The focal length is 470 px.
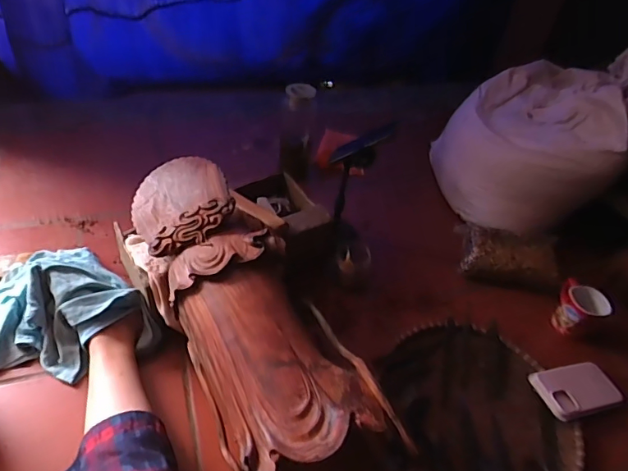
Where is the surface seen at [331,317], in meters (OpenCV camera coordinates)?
(0.032, 0.156, 0.882)

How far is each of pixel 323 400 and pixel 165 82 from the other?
152.2 centimetres

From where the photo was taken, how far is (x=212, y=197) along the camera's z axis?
76.8cm

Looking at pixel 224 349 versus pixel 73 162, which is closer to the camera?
pixel 224 349

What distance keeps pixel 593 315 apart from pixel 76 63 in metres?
1.594

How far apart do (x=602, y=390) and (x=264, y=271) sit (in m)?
0.633

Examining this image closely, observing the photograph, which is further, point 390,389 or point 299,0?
point 299,0

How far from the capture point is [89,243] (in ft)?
3.292

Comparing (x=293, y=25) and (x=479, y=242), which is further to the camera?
(x=293, y=25)

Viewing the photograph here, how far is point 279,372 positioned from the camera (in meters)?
0.600

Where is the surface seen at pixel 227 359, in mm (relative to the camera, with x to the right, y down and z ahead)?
(-117, 167, 624)

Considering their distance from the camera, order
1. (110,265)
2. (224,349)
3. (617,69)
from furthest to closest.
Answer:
1. (617,69)
2. (110,265)
3. (224,349)

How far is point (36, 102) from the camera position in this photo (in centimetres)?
144.9

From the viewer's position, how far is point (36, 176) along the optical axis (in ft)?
3.775

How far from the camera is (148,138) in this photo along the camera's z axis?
4.420 ft

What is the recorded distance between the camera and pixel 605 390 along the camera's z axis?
0.840 m

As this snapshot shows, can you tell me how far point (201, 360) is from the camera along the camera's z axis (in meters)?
0.658

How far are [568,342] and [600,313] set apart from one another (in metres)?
0.084

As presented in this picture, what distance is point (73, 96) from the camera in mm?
1529

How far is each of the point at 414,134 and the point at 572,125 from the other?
0.560 metres

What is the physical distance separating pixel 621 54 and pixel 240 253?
1137 millimetres

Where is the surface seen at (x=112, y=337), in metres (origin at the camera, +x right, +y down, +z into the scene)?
(-0.334, 0.170, 0.764)

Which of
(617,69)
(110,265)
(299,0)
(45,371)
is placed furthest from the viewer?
(299,0)
